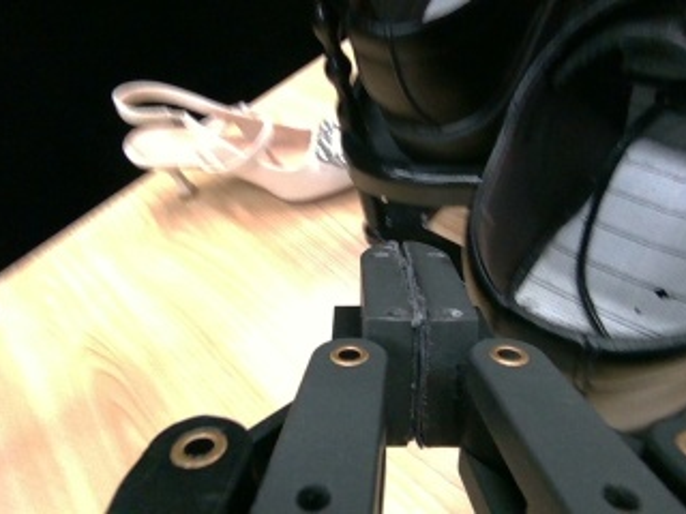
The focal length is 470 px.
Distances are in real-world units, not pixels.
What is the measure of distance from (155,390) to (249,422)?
8.1 cm

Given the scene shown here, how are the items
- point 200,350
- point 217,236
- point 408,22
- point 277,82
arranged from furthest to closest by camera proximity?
1. point 277,82
2. point 217,236
3. point 200,350
4. point 408,22

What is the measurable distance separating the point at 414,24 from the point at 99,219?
402 millimetres

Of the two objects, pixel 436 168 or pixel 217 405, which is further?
pixel 217 405

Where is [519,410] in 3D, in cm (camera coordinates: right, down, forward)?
(2.3, 2.0, 6.0)

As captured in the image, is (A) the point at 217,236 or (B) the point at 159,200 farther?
(B) the point at 159,200

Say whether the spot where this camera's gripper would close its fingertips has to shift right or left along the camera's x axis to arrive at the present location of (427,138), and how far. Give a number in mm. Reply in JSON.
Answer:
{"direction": "right", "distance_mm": 29}

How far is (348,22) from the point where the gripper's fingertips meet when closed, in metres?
0.135

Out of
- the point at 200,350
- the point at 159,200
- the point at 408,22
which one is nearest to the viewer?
the point at 408,22

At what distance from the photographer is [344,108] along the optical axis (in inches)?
11.05

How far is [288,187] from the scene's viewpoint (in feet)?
1.308

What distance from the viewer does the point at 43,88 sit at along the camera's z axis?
0.478 metres

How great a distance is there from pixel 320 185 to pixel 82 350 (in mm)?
231

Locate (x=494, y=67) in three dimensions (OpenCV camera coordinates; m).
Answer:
(0.068, -0.086, 0.207)

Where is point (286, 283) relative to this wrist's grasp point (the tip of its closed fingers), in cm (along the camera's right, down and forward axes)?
(-5.8, 1.2, 25.4)

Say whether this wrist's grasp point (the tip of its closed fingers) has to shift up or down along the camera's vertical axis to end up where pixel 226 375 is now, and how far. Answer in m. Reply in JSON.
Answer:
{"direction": "down", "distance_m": 0.075}

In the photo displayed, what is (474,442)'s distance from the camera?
0.242 feet

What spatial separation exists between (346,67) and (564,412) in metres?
0.239

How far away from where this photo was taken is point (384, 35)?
18.2 cm

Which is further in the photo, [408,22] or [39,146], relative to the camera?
[39,146]

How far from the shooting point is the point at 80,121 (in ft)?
1.662

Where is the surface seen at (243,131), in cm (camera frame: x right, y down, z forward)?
(-9.0, -11.4, 42.8)

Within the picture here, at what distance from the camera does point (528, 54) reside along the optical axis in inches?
8.66

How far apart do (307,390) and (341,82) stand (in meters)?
0.233

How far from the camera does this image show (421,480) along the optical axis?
10.12 inches

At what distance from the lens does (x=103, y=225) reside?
1.522 ft

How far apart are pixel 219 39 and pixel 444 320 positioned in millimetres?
581
